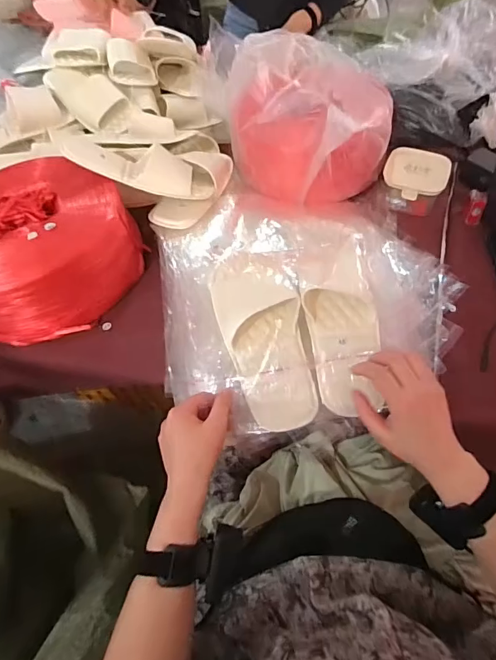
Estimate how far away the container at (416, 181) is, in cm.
76.2
